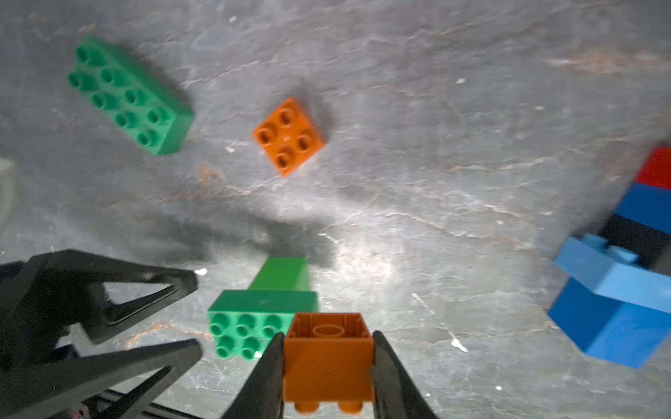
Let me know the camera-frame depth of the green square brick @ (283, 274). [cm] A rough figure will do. 17 centimetres
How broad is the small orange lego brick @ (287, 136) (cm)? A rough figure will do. 3 centimetres
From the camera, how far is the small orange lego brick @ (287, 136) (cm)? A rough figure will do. 14 centimetres
